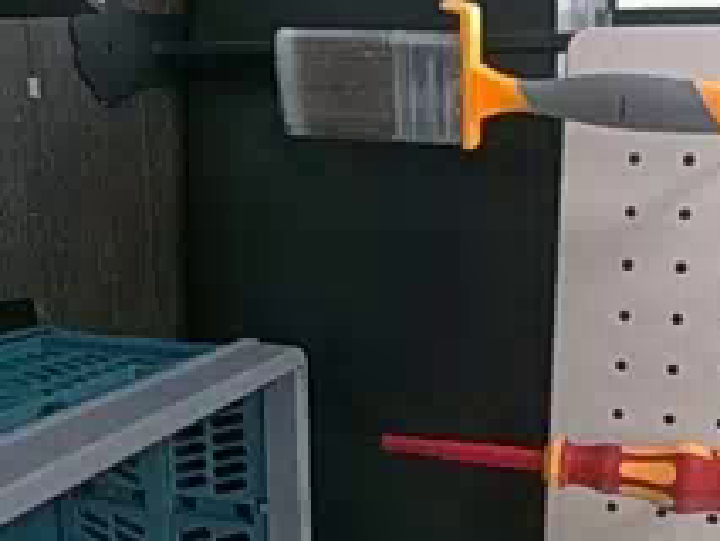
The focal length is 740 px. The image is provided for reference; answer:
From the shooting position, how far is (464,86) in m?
0.333

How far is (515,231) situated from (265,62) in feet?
0.644

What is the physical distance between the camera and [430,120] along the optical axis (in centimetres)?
34.5

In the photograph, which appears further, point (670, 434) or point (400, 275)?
point (400, 275)

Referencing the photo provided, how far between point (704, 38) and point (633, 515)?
0.272 metres

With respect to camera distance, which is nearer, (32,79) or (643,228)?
(643,228)

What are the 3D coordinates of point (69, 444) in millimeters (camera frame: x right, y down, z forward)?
(-88, 54, 239)

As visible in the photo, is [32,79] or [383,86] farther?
[32,79]

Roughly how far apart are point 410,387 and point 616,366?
0.134m

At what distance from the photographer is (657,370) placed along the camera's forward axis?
394 mm

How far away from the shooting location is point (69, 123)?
0.459 m

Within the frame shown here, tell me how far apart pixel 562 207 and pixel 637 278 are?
0.058 m

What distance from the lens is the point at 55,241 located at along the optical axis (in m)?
0.455

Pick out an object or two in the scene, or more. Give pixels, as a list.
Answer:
- crate (113, 481)

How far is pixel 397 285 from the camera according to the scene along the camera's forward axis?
1.532 feet

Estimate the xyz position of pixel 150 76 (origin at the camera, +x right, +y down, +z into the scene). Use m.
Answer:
(-0.130, -0.124, 0.507)

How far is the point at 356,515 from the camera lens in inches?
19.58

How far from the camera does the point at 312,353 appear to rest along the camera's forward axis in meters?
0.495
